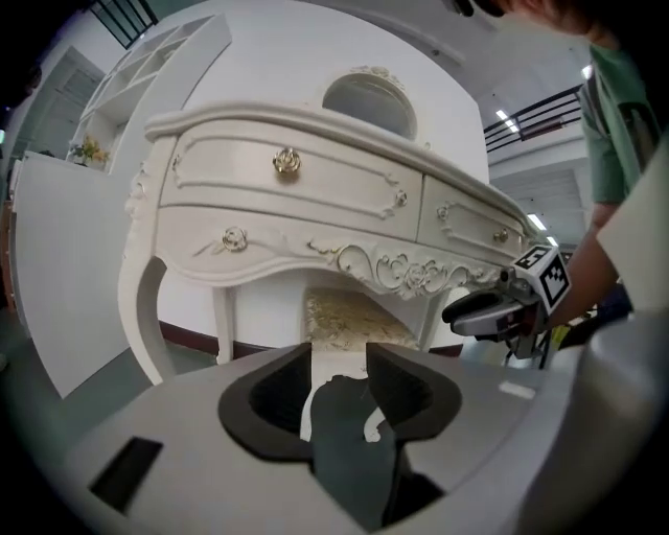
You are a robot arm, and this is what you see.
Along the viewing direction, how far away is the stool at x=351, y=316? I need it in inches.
15.1 inches
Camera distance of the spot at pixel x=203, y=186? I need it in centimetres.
14.6 centimetres
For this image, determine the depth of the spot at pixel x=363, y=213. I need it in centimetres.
20.7 centimetres
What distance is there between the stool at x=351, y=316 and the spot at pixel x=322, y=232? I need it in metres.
0.258 metres
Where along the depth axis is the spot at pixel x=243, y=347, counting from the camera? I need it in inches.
24.0 inches
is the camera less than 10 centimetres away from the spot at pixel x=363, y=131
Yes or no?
no
